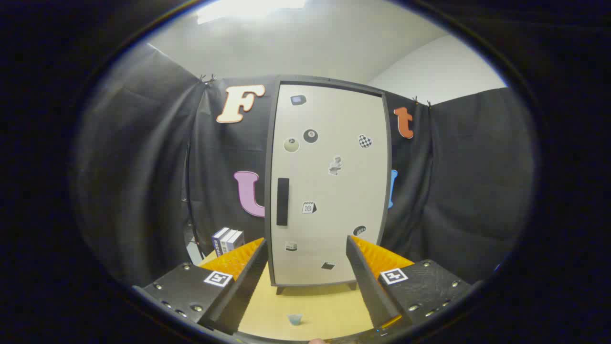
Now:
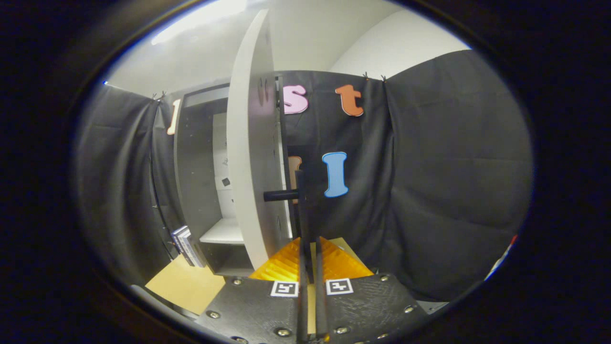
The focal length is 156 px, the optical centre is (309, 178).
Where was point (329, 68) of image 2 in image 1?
[372, 82]
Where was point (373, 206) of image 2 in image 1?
[408, 220]
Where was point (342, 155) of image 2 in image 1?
[395, 172]
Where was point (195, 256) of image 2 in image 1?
hidden
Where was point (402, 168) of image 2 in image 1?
[437, 189]
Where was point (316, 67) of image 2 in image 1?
[360, 79]
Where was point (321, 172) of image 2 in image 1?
hidden
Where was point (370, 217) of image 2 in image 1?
[404, 230]
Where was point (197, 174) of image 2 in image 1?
hidden
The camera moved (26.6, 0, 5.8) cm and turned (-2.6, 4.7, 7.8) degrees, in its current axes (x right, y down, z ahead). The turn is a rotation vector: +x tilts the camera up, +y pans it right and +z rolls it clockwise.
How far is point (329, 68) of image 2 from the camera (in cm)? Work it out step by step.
In image 1: (372, 82)
Lens distortion: too large to triangulate
Depth ≈ 166.8 cm
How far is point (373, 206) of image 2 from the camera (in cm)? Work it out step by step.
In image 1: (408, 220)
Lens distortion: too large to triangulate
Depth ≈ 96.9 cm
